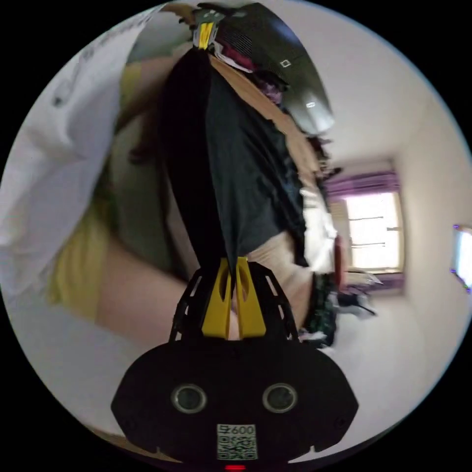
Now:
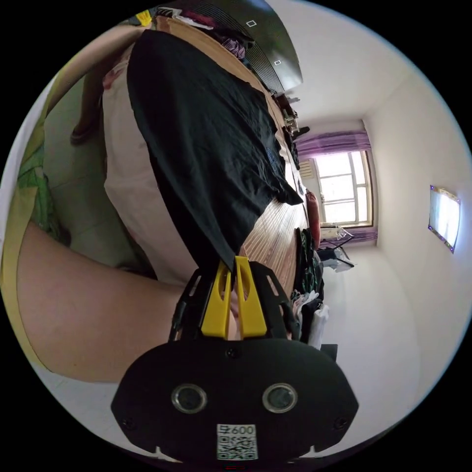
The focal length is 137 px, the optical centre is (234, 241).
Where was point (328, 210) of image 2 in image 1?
[357, 254]
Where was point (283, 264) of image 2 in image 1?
[299, 307]
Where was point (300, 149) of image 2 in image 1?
[332, 190]
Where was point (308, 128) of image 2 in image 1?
[340, 169]
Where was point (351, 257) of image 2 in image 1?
[376, 305]
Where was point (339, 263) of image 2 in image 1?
[362, 311]
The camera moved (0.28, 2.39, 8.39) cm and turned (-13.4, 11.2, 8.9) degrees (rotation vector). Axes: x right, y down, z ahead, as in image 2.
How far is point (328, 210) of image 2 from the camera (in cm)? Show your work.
Same point in image 1: (357, 254)
Lens distortion: too large to triangulate
Depth by eye: about 479.7 cm
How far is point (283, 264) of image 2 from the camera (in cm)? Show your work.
Same point in image 1: (299, 307)
Lens distortion: too large to triangulate
Depth by eye: about 50.3 cm
